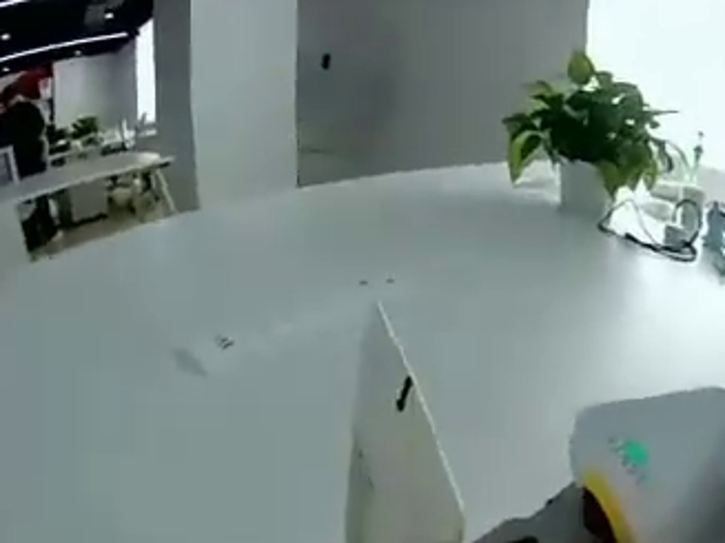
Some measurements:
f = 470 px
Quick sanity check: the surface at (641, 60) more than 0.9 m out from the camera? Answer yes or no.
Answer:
yes
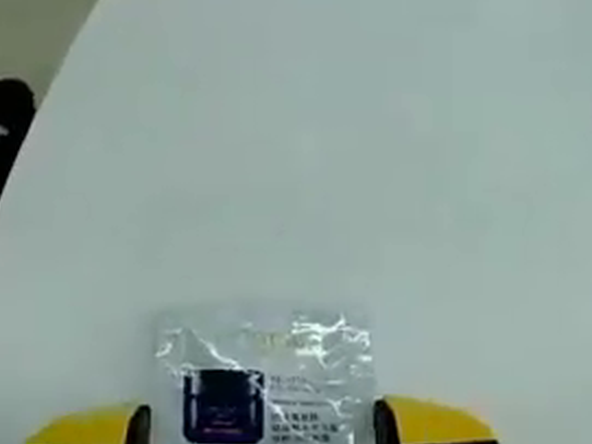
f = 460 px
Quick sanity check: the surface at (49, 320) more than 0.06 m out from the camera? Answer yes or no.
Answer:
yes
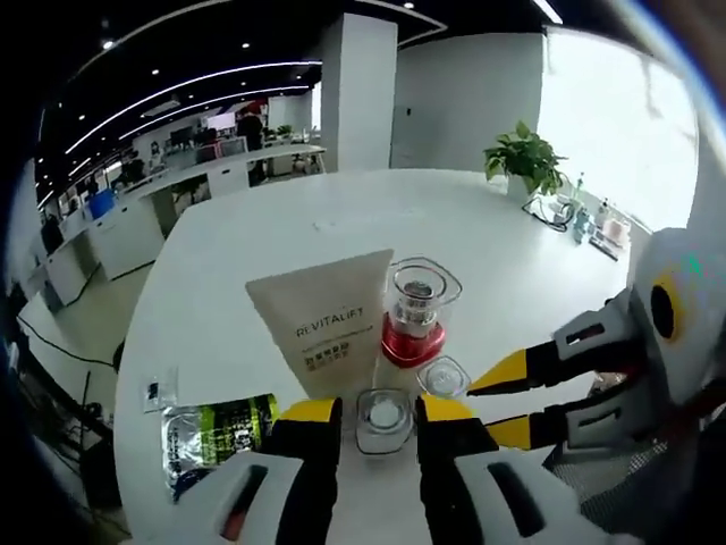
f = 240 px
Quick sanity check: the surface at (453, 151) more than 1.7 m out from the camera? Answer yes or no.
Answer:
yes
